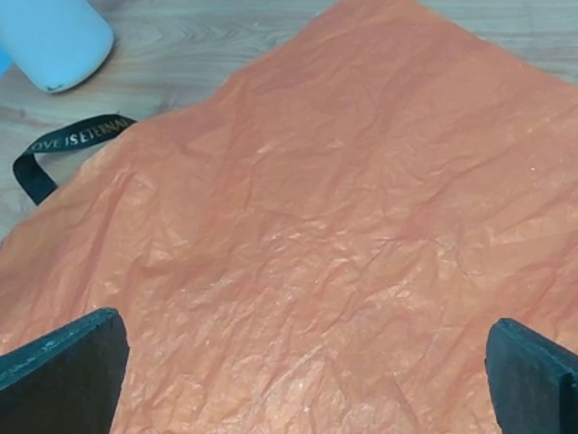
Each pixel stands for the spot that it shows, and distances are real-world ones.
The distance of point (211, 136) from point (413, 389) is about 27.5 centimeters.
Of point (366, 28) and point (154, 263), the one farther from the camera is point (366, 28).
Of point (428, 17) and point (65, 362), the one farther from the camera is point (428, 17).
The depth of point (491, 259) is 31.3 centimeters.
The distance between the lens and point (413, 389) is 28.5 centimeters.
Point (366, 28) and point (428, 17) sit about 5.1 centimeters from each other.
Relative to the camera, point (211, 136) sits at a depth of 48.5 centimeters.
